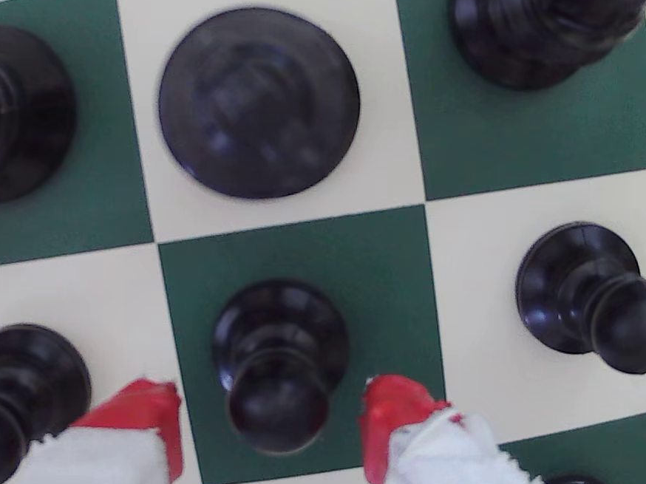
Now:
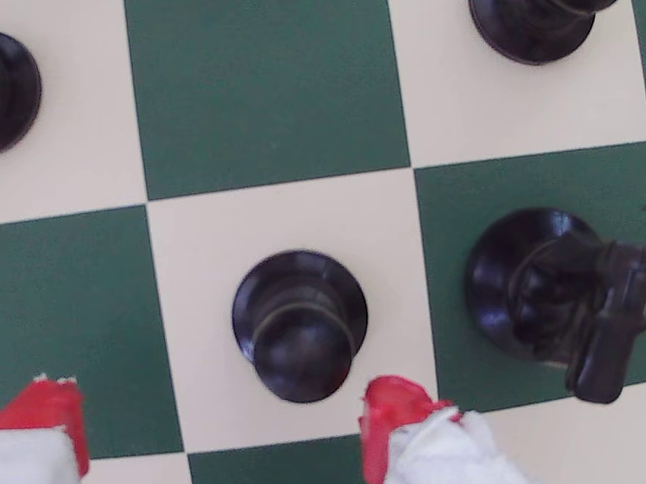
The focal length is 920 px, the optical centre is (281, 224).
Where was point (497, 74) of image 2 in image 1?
[538, 359]
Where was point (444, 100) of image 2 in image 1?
[485, 388]
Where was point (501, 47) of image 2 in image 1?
[544, 342]
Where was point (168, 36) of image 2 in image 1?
[214, 335]
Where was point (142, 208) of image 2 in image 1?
out of view
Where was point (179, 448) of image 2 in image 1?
out of view
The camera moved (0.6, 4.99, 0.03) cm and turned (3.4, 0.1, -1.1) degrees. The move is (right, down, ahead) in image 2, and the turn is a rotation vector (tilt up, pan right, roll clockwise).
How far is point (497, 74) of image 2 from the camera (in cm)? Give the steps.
In image 1: (538, 359)
Lens distortion: too large to triangulate
Estimated depth ≈ 12.7 cm
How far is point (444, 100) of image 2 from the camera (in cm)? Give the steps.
In image 1: (485, 388)
Lens distortion: too large to triangulate
Estimated depth ≈ 12.7 cm
